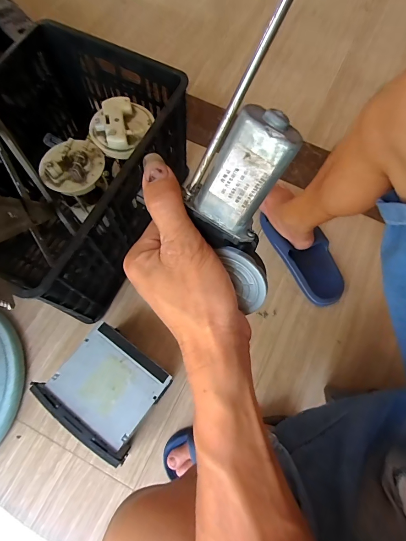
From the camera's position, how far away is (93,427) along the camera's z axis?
529 mm

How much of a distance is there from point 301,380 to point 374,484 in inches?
15.78

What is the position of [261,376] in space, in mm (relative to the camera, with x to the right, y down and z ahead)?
(130, 235, 681)

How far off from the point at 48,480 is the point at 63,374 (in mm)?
231

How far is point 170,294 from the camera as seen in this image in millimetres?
197

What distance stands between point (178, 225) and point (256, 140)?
0.066 metres

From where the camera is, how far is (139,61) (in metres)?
0.589

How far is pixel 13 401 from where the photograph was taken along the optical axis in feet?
2.045

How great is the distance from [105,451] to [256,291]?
0.457 m

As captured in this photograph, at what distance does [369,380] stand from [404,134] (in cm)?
54.9

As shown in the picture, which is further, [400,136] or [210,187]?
[400,136]

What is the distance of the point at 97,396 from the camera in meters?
0.549

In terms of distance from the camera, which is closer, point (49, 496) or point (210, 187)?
point (210, 187)

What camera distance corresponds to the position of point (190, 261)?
19.0cm

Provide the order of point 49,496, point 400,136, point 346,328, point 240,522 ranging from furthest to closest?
point 346,328
point 49,496
point 400,136
point 240,522

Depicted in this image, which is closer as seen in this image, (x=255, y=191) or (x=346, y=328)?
(x=255, y=191)

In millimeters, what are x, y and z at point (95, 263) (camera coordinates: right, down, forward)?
(-196, -12, 561)

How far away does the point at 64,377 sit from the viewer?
0.552 metres

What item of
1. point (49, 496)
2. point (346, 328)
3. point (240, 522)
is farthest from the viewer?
point (346, 328)

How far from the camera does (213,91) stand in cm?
110.2

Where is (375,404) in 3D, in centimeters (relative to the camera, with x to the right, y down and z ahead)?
(20.8, 16.2, 37.0)

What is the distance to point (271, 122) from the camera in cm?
15.8

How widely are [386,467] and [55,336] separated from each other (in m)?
0.636
